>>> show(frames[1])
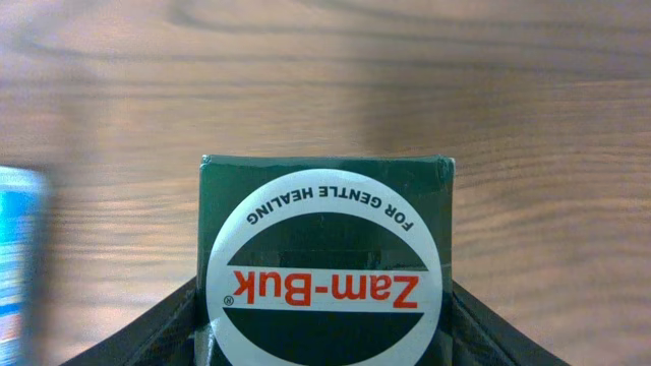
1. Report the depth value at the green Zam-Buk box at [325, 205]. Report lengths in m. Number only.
0.077
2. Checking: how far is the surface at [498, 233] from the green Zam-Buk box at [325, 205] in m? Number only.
0.154
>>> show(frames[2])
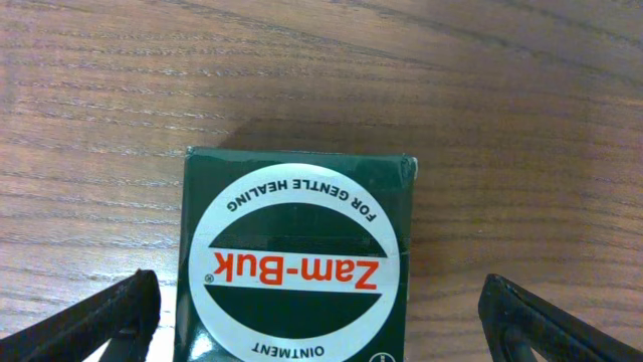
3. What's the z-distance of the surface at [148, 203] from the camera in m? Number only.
0.112
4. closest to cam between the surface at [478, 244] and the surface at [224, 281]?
surface at [224, 281]
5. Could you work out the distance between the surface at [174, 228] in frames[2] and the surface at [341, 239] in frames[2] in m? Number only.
0.062
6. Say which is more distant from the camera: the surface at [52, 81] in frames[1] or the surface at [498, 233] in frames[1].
surface at [52, 81] in frames[1]
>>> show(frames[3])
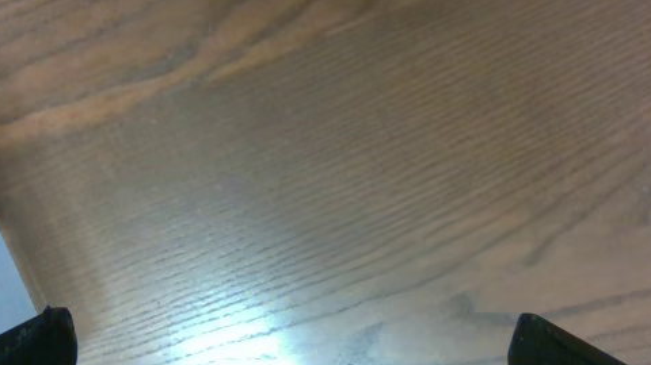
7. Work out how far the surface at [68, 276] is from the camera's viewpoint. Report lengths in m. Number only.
0.266
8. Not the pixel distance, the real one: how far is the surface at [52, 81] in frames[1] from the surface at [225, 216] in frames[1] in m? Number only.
0.271
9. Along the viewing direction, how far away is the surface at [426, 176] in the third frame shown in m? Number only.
0.278
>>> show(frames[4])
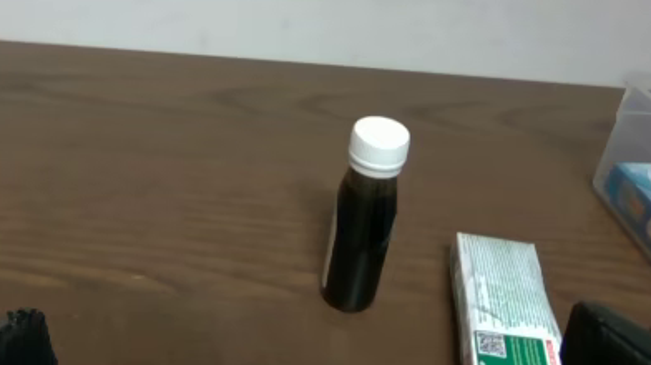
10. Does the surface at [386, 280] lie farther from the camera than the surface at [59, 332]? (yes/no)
yes
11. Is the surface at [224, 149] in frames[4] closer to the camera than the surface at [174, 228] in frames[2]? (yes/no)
no
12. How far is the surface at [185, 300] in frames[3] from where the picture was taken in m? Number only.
0.275
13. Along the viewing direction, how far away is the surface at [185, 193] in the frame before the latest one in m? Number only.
0.266
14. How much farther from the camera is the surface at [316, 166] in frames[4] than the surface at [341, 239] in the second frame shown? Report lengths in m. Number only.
0.356
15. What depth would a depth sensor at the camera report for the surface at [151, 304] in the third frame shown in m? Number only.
0.273
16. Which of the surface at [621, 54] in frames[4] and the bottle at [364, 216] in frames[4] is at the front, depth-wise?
bottle at [364, 216] in frames[4]
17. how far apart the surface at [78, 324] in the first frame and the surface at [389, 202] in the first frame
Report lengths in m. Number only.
0.265
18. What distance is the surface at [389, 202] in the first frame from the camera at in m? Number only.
0.077
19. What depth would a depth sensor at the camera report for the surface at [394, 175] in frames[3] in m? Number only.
0.276
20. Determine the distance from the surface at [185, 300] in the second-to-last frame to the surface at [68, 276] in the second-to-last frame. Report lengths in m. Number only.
0.075
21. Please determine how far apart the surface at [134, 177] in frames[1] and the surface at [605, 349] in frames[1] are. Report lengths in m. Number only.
0.309
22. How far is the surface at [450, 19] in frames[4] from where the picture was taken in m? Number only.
0.588
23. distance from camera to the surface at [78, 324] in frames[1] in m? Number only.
0.234
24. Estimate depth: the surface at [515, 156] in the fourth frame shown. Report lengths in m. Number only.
0.494
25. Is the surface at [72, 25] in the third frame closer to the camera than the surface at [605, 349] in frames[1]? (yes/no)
no
